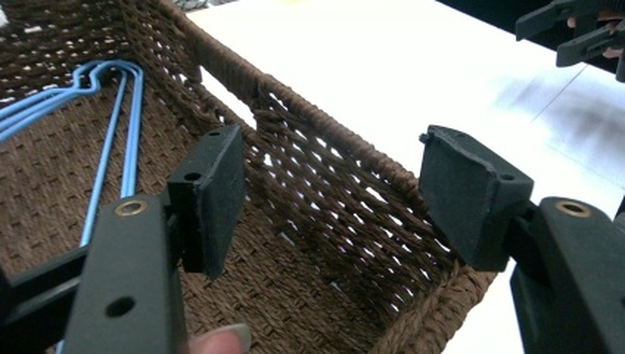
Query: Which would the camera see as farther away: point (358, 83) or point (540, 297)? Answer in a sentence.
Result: Checking point (358, 83) against point (540, 297), the farther from the camera turns out to be point (358, 83).
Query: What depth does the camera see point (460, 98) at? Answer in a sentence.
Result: Point (460, 98) sits 39.5 centimetres from the camera.
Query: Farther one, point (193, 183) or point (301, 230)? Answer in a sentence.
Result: For point (193, 183) versus point (301, 230), the deeper object is point (301, 230).
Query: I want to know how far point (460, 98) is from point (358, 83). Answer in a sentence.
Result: The distance of point (460, 98) from point (358, 83) is about 12.8 centimetres.
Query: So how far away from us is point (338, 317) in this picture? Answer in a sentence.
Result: The depth of point (338, 317) is 20.7 centimetres.
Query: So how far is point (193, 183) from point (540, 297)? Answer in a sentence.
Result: The segment joining point (193, 183) and point (540, 297) has a length of 8.1 centimetres.
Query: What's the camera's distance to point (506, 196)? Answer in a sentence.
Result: The distance between the lens and point (506, 196) is 7.7 centimetres.
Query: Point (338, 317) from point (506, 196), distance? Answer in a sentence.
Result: Taking depth into account, point (338, 317) and point (506, 196) are 15.9 centimetres apart.
